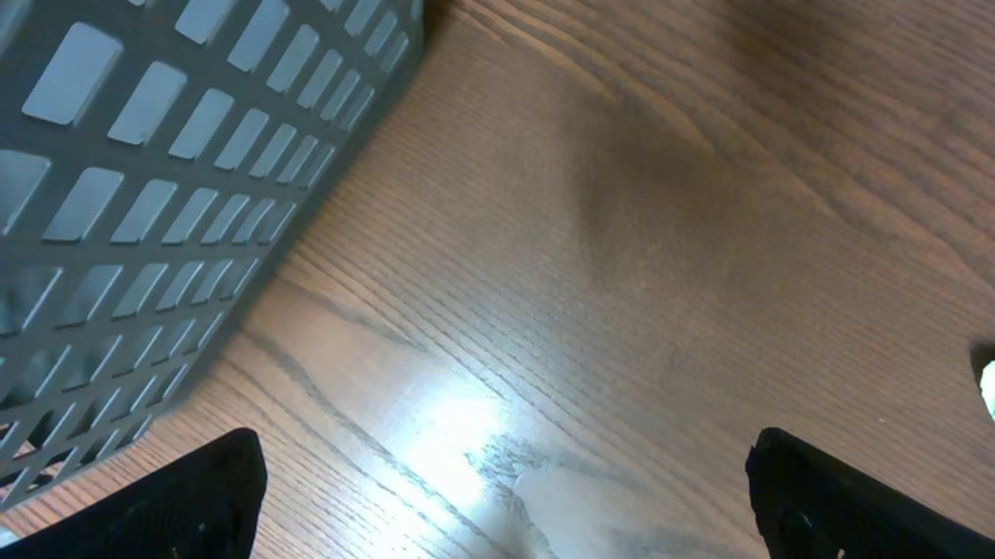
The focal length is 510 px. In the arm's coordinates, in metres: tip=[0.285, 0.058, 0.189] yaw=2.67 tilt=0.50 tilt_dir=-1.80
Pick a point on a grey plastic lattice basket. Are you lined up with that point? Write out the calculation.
Grey plastic lattice basket: at (192, 107)
Where the gripper would land: (543, 349)
Error right in the image ≈ -0.107 m
Error up in the image ≈ 0.090 m
Image right, in the arm's axes = (cos(yaw), sin(yaw)) = (cos(2.67), sin(2.67)) = (-0.891, 0.454)
Image up, in the arm's axes = (-sin(yaw), cos(yaw)) = (-0.454, -0.891)
Move = error right × image right + error up × image up = -0.107 × (-0.891, 0.454) + 0.090 × (-0.454, -0.891) = (0.054, -0.129) m
Target = tip + move = (0.285, 0.058) + (0.054, -0.129) = (0.339, -0.071) m
Distance to move = √(0.054² + (-0.129)²) = 0.140 m
Lined up (within 0.02 m)? 0.140 ≥ 0.02, so no
